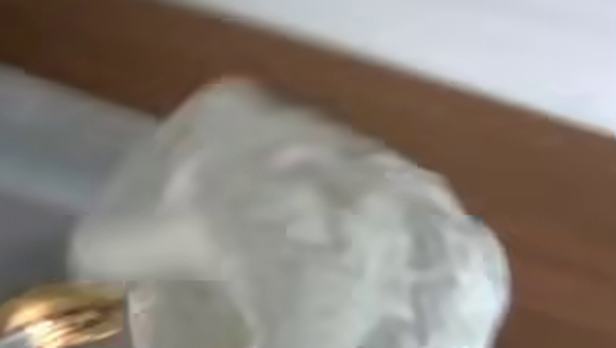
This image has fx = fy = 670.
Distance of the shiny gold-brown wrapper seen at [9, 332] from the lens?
Estimated at 32.7 cm.
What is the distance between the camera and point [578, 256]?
That's 45.6 cm.
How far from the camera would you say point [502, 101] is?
The depth is 50.2 cm.
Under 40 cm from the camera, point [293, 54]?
No
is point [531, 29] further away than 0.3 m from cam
Yes
